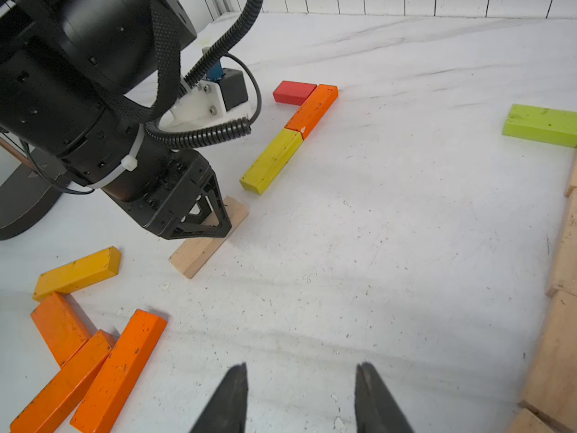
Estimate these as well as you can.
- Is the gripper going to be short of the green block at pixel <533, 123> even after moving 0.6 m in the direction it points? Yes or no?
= No.
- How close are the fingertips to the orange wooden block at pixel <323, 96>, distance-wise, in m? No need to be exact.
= 0.36
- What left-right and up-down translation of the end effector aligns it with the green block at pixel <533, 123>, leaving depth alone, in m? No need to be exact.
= right 0.22 and up 0.02
